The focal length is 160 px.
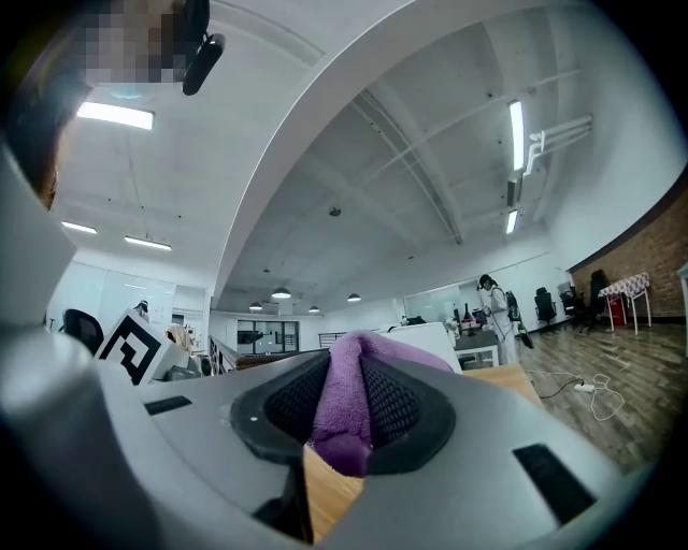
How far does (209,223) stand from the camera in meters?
3.32

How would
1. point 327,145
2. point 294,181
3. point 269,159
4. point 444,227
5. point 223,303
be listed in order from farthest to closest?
point 223,303
point 444,227
point 294,181
point 327,145
point 269,159

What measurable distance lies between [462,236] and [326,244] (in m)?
4.43

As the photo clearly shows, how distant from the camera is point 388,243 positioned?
5138 mm

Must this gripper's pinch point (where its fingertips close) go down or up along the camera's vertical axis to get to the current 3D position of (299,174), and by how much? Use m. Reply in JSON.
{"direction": "up", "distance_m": 1.824}

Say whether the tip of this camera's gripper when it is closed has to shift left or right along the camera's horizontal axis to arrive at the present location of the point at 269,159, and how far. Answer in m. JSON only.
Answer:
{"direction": "left", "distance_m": 0.485}

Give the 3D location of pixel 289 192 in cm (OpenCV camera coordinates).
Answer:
(-105.1, -161.4, 292.1)

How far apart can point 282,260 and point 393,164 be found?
4.58 metres

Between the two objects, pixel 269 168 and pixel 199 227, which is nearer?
pixel 269 168

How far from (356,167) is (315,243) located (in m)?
2.67

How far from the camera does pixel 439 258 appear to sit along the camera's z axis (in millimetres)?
5518

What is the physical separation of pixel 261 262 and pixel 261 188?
4.87 meters

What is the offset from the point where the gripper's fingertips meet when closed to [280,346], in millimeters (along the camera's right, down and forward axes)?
(-2589, 2937, 6021)

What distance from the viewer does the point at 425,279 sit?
18.949 feet

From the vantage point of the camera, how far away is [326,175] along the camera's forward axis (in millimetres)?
2638

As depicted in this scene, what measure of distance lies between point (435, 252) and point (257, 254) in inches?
250.61

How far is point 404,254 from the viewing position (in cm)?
600.7

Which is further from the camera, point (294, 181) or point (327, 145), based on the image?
point (294, 181)

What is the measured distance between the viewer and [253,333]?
6142 mm

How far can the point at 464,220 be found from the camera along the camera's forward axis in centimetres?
387.4

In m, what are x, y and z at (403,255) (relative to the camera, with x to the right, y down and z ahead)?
(2.394, -0.756, 6.126)

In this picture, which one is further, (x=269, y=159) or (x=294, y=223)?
(x=294, y=223)

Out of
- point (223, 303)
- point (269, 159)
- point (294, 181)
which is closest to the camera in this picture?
point (269, 159)

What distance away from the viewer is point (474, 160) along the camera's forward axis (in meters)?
2.09

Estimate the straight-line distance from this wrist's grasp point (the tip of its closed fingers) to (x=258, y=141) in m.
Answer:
2.97

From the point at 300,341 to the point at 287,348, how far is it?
0.62 metres

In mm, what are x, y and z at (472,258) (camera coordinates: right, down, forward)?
(4447, -548, 4676)
